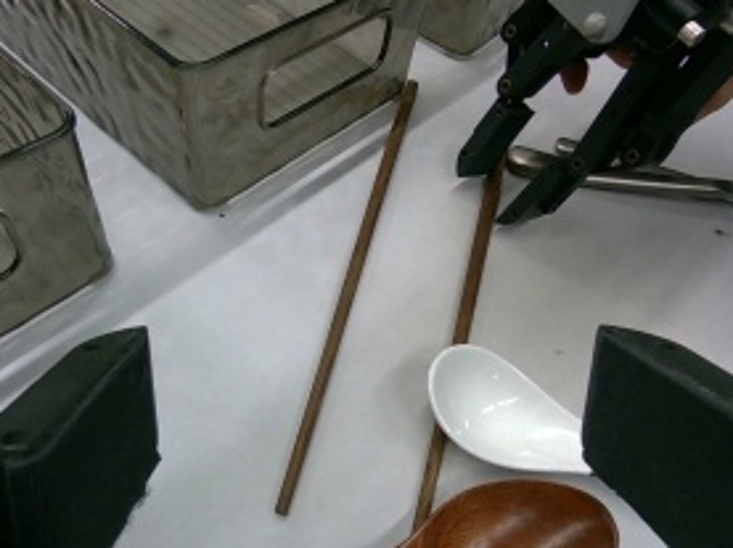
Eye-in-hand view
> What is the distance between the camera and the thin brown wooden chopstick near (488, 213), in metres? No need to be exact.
Its depth is about 0.28 metres.
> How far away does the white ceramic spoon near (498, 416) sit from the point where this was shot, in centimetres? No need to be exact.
About 21 centimetres.
